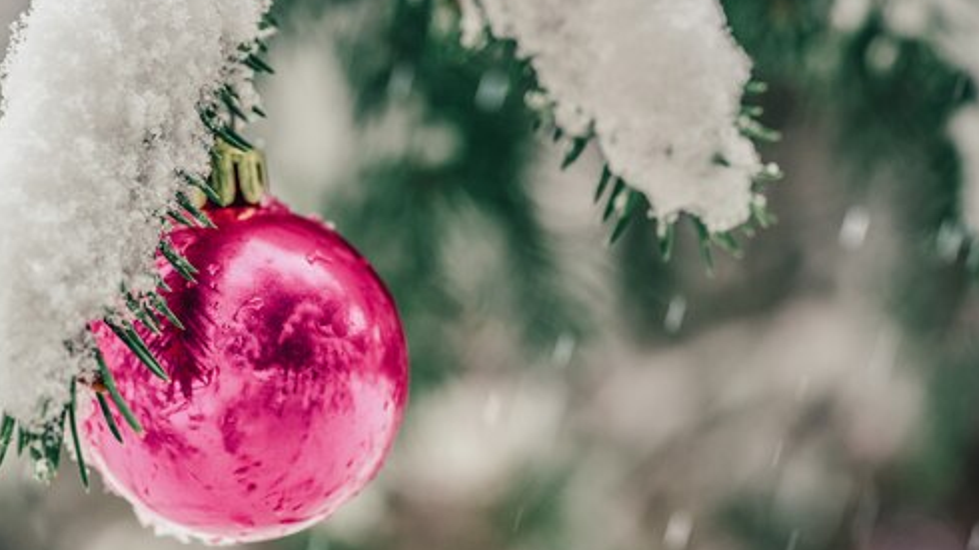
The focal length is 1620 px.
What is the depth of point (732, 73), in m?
0.288
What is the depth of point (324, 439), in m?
0.315
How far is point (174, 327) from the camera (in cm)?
29.3
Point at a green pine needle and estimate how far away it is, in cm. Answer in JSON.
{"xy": [76, 435], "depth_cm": 26.1}
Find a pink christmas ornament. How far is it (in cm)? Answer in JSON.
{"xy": [256, 381], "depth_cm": 30.5}
